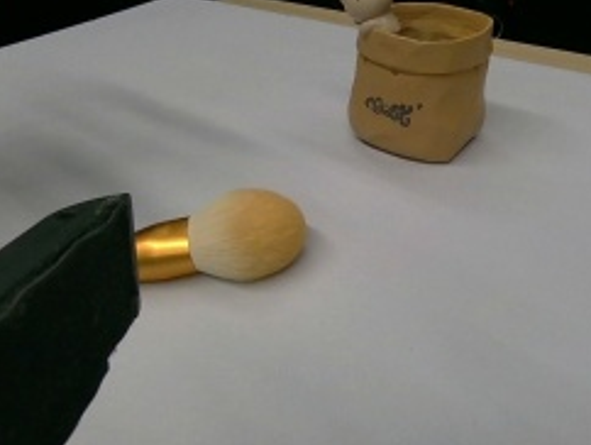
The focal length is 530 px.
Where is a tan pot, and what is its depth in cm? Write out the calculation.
Position in the image: (423, 64)
Opposite edges: (355, 73), (481, 87)
Span in the image = √((481 − 355)² + (87 − 73)²) = 127 px
Physical span ≈ 7.4 cm
Distance = focal length × physical span / span in the image = 530 × 7.4 / 127 = 30.9 cm
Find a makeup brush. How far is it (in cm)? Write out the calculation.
Position in the image: (240, 238)
Opposite edges: (219, 199), (220, 277)
Span in the image = √((220 − 219)² + (277 − 199)²) = 78 px
Physical span ≈ 3.5 cm
Distance = focal length × physical span / span in the image = 530 × 3.5 / 78 = 23.8 cm
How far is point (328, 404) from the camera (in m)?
0.191
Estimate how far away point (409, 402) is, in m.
0.190
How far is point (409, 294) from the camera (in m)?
0.233
